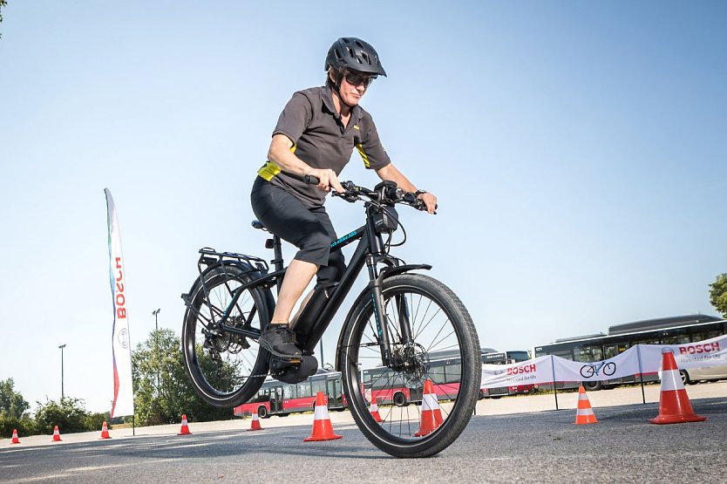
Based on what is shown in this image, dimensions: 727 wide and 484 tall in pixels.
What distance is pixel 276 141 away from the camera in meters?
4.23

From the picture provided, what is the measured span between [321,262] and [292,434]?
317 inches

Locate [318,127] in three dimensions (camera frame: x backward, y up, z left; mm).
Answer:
(-4449, 763, 300)

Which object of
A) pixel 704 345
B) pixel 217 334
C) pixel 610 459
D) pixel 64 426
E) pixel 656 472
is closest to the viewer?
pixel 656 472

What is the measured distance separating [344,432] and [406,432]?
5.74 meters

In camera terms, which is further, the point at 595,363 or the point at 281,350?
the point at 595,363

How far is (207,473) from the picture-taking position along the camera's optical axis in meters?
4.61

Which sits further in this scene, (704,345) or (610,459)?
(704,345)

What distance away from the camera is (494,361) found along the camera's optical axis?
34188 mm

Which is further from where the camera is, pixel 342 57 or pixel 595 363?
pixel 595 363

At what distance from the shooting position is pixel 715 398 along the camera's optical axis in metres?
14.6

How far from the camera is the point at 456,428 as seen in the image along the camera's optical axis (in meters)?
3.88

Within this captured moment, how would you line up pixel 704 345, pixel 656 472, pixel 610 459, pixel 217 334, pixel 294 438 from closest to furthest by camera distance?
pixel 656 472, pixel 610 459, pixel 217 334, pixel 294 438, pixel 704 345

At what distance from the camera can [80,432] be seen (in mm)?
41750

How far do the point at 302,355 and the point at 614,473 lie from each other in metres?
2.09

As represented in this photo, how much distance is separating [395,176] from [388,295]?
116cm

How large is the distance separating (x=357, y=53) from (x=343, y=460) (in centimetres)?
286

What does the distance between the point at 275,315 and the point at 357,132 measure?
139 cm

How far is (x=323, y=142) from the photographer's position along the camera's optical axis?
449 centimetres

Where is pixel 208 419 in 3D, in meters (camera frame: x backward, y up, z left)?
(-40.41, -10.79, 9.39)

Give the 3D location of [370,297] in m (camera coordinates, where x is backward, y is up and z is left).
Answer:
(-4.45, -0.37, -0.05)

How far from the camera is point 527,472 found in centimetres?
356

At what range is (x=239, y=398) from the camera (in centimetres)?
497
